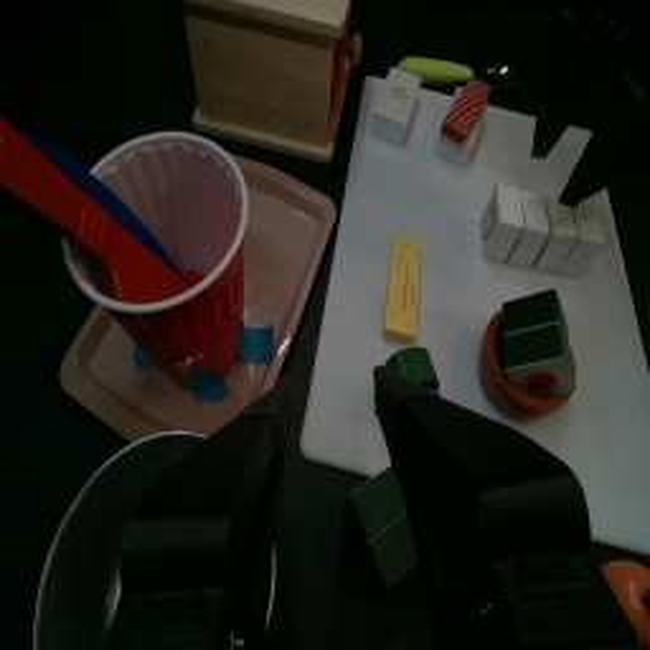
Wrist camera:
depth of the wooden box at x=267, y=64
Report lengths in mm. 359mm
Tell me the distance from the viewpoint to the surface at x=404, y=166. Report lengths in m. 0.390m
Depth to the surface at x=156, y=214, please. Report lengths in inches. 10.6in
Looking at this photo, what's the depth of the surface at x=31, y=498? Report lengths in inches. 10.2in
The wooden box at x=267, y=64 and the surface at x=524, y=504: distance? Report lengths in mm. 362mm
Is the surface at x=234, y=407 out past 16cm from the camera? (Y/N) Y
